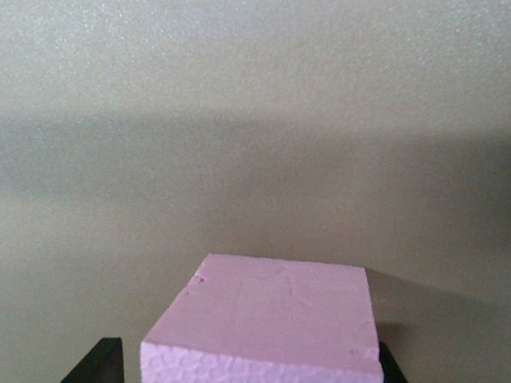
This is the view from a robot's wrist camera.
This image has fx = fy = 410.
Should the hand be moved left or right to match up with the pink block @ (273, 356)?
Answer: right
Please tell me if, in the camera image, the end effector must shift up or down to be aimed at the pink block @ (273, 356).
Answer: up
